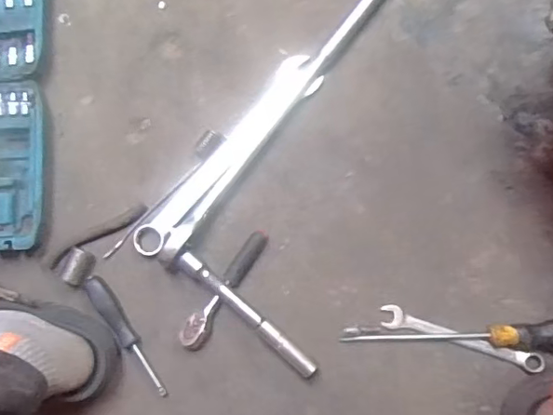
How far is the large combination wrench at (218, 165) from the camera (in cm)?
60.0
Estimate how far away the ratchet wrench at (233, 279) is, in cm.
57.9
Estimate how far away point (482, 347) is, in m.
0.544
